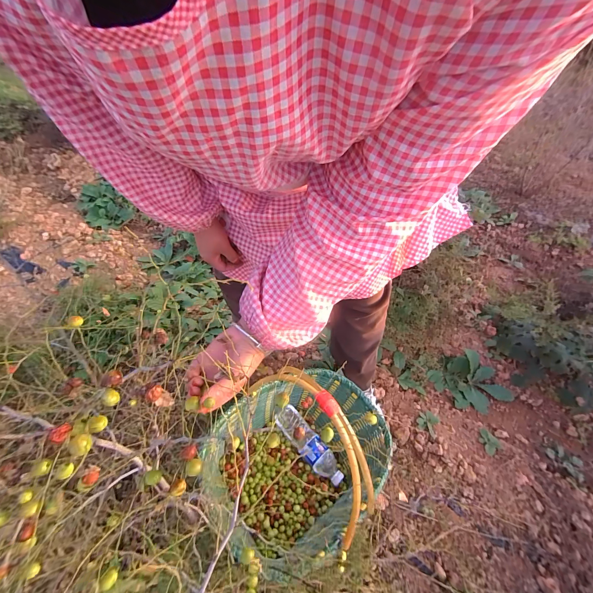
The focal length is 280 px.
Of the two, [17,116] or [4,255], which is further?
[17,116]

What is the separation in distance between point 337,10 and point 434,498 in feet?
3.25

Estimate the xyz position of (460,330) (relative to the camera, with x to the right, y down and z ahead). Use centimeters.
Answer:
(66.9, 14.1, 112.8)

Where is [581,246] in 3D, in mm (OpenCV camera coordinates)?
(1600, -281, 1548)

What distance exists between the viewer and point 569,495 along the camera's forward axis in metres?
0.79

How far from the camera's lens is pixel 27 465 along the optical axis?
0.79 m

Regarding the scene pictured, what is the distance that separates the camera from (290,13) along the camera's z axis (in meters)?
0.13

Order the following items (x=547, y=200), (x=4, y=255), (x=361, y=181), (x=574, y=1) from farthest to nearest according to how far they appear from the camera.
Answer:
(x=547, y=200) → (x=4, y=255) → (x=361, y=181) → (x=574, y=1)

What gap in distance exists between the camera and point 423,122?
181 millimetres

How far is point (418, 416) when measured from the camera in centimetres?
88.4

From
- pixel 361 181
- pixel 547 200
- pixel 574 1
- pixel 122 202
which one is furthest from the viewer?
pixel 547 200

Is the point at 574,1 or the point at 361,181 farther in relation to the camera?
the point at 361,181

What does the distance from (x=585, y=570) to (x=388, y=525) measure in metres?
0.46

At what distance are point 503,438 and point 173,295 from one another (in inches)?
50.66

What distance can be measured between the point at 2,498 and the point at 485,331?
167.5 centimetres

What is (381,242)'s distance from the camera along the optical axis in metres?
0.29

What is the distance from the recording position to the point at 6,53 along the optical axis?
238 mm

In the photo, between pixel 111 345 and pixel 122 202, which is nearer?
pixel 111 345

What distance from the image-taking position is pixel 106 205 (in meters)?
1.52

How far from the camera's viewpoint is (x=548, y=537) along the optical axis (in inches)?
27.88

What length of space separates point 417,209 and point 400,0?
154 millimetres

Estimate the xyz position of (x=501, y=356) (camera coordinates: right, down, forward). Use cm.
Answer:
(78.1, 22.7, 104.9)

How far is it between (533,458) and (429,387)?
0.35m
